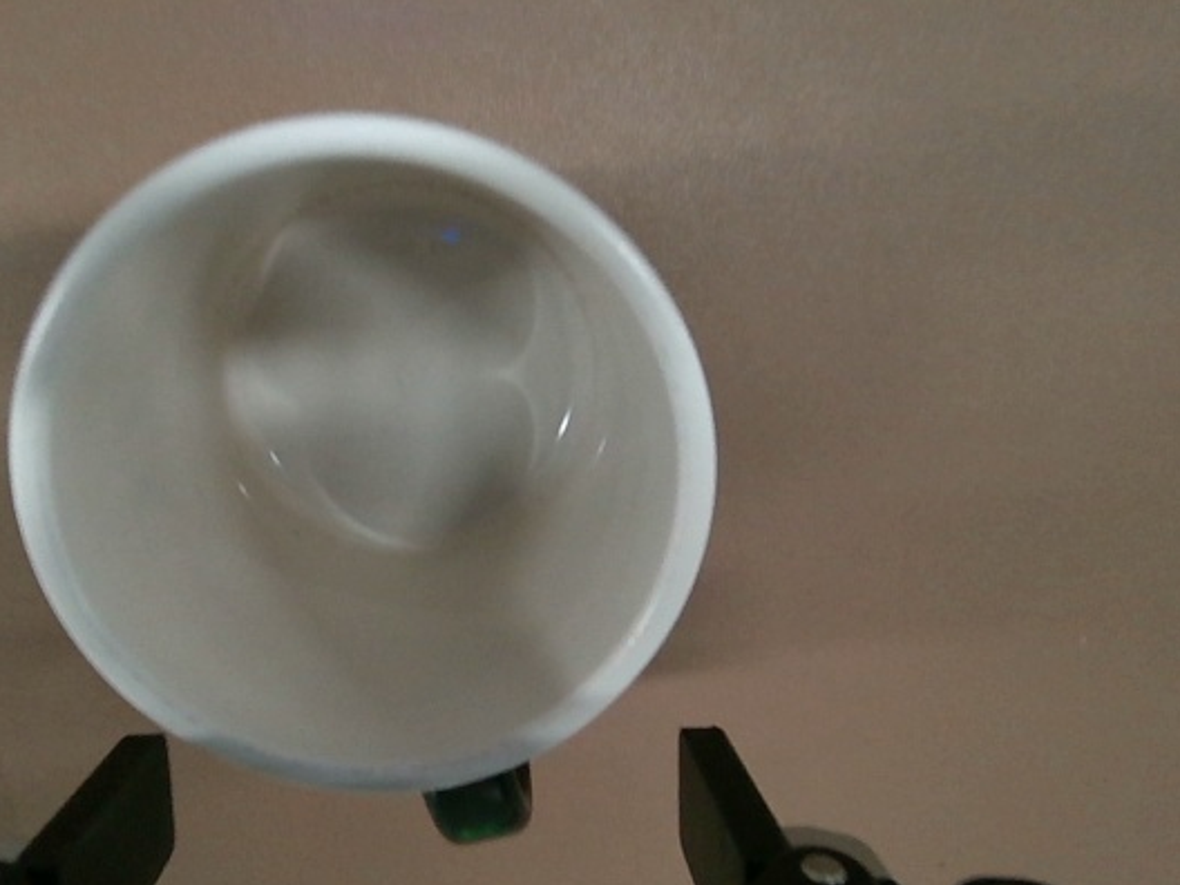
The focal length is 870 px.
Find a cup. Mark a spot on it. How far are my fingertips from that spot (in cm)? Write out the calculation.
Where the fingertips would meet: at (426, 743), depth: about 16.4 cm
Cup: at (367, 441), depth: about 20.3 cm
Ahead = object depth - fingertip depth = 20.3 - 16.4 = 3.9 cm
Right of the fingertips: about -1.6 cm
Down from the fingertips: about -5.7 cm
Total distance = sqrt(ahead^2 + right^2 + down^2) = sqrt(3.9^2 + (-1.6)^2 + (-5.7)^2) = 7.1 cm
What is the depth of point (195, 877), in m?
0.233
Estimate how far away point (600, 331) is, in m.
0.186
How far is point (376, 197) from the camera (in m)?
0.189
